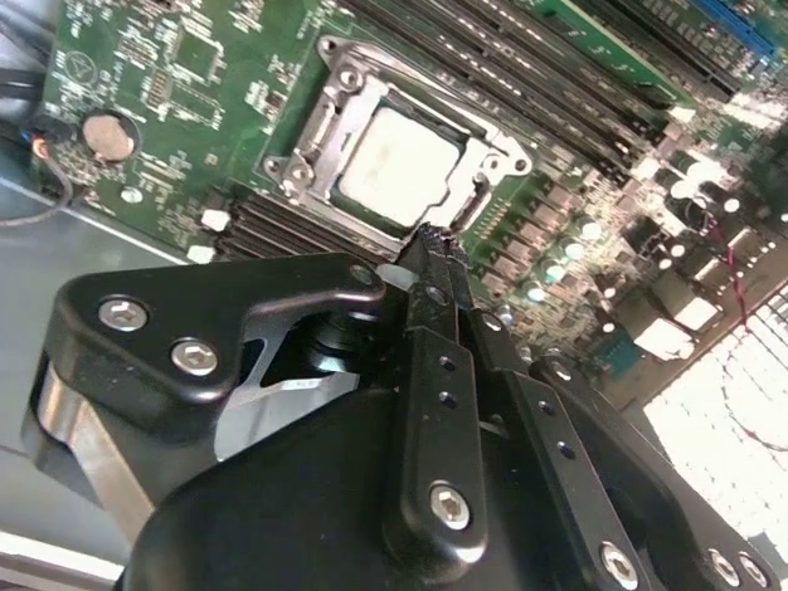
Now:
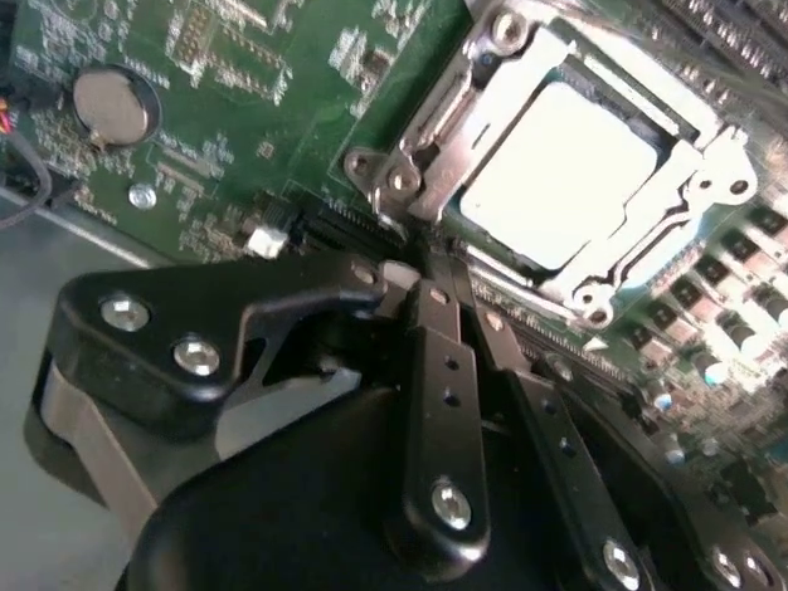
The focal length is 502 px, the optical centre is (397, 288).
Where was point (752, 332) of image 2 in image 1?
[555, 263]
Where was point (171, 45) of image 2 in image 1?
[145, 96]
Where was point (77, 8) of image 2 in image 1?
[83, 76]
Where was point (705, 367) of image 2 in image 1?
[529, 292]
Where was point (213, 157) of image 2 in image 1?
[177, 166]
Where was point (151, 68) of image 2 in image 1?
[133, 111]
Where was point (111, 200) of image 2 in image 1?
[110, 199]
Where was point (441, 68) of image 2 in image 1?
[315, 101]
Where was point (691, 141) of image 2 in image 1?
[481, 138]
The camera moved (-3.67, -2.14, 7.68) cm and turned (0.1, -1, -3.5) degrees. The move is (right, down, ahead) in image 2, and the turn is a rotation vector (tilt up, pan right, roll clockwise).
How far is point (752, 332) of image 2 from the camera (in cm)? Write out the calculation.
Same point in image 1: (555, 263)
Lens distortion: small
Without the rotation = (555, 263) rotated by (-0.1, 1, 3.5) degrees = (566, 274)
Parallax in x = 566 - 752 = -186 px
Pixels from centre = 566 - 397 = 169 px
Depth = (focal length · move right - pixels from centre · move ahead) / parallax = (502 · (-3.67) - 169 · 7.68) / (-186) = (-1842.34 - 1297.92) / (-186) = -3140.26 / (-186) = 16.9 cm
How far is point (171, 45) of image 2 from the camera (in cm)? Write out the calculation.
Same point in image 1: (145, 96)
Lens distortion: small
Without the rotation = (145, 96) rotated by (-0.1, 1, 3.5) degrees = (168, 84)
Parallax in y = 84 - 45 = 39 px
Pixels from centre = 84 - 288 = -204 px
Depth = (focal length · move down - pixels from centre · move ahead) / parallax = (502 · (-2.14) - (-204) · 7.68) / 39 = (-1074.28 - (-1566.72)) / 39 = 492.44 / 39 = 12.6 cm
